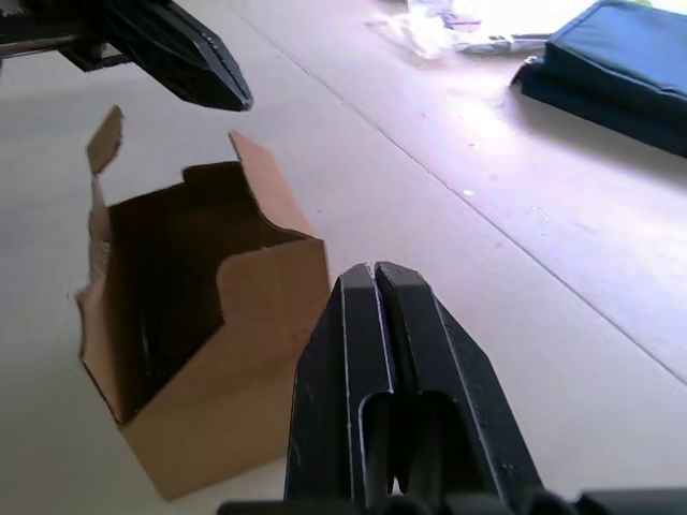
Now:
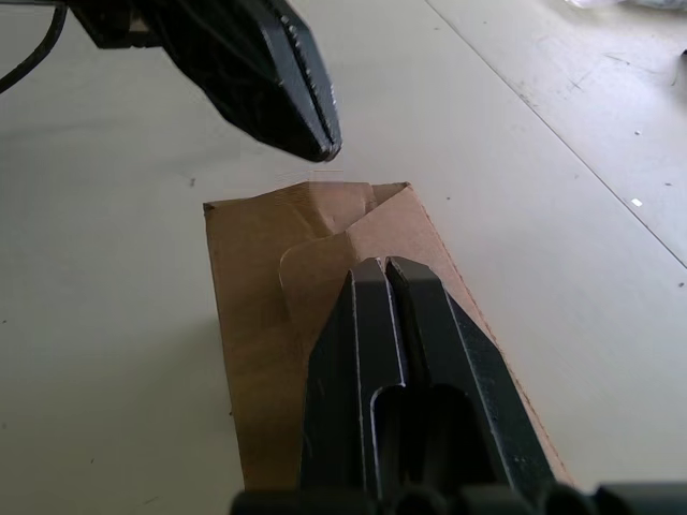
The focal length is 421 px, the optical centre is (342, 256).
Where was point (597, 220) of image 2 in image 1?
[435, 209]
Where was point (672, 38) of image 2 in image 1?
[502, 73]
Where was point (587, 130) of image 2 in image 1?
[432, 147]
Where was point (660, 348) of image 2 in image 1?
[477, 288]
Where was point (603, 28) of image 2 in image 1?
[449, 72]
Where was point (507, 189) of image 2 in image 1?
[365, 198]
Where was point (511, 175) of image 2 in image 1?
[369, 187]
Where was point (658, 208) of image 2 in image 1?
[485, 195]
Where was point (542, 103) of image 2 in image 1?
[398, 133]
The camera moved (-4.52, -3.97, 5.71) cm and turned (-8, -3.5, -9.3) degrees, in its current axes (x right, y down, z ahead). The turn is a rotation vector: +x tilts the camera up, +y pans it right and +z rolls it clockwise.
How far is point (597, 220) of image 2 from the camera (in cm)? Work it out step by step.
In image 1: (435, 209)
Lens distortion: small
Corrected for the turn = (435, 209) rotated by (8, 3.5, 9.3) degrees = (476, 166)
Disparity in x = 476 - 597 = -121 px
Pixels from centre = 476 - 342 = 134 px
Depth = (focal length * move right - pixels from centre * move ahead) / disparity = (421 * (-4.52) - 134 * 5.71) / (-121) = (-1902.92 - 765.14) / (-121) = -2668.06 / (-121) = 22.1 cm
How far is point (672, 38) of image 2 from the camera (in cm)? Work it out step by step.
In image 1: (502, 73)
Lens distortion: too large to triangulate
Depth ~ 34.3 cm
